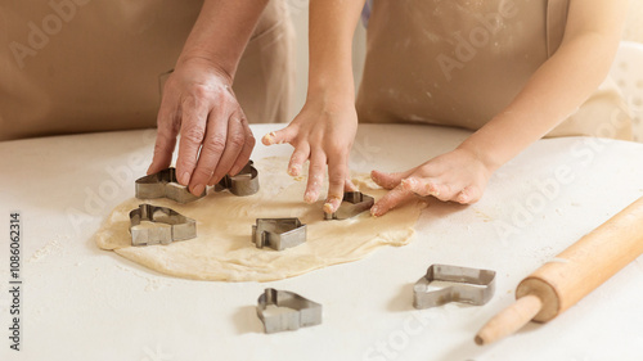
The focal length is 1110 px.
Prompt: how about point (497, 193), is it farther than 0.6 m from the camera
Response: yes

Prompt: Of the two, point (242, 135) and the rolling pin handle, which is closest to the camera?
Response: Of point (242, 135) and the rolling pin handle, the camera is closer to the rolling pin handle.

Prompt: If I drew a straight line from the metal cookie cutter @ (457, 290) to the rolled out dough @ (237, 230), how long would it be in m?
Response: The segment joining the metal cookie cutter @ (457, 290) and the rolled out dough @ (237, 230) has a length of 0.27 m.

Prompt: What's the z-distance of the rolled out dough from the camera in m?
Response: In camera coordinates, the rolled out dough has a depth of 1.21 m.

